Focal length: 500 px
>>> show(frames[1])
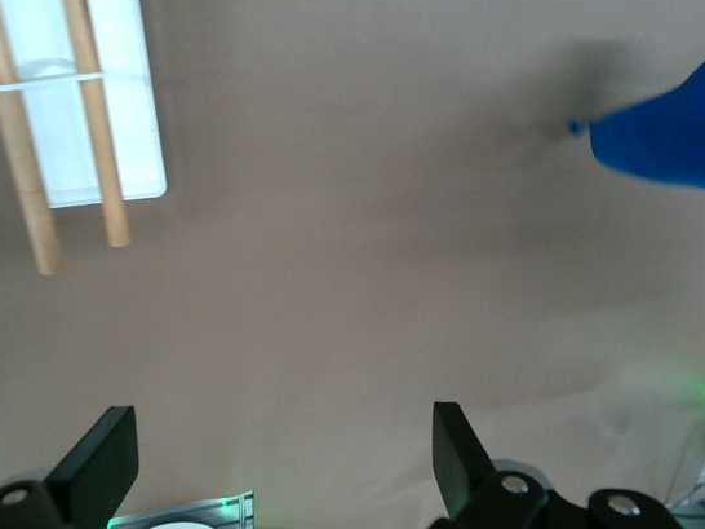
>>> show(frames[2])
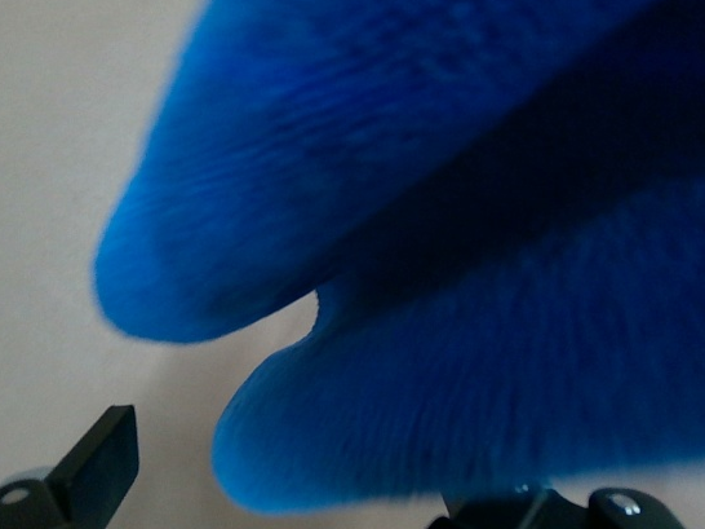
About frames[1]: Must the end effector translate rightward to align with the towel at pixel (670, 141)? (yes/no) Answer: yes
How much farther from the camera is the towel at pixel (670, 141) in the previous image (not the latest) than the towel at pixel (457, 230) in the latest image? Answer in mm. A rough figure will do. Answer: 299
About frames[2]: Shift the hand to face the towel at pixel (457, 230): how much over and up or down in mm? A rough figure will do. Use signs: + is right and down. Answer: +39, -66
